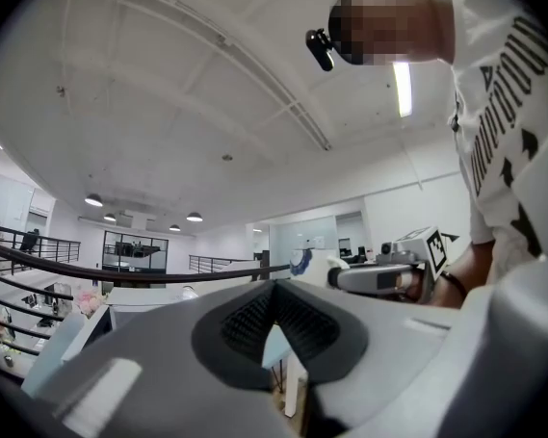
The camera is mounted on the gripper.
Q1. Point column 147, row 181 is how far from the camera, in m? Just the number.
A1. 4.11

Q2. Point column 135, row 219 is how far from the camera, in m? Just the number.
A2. 4.88

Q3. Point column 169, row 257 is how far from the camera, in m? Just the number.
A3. 6.28

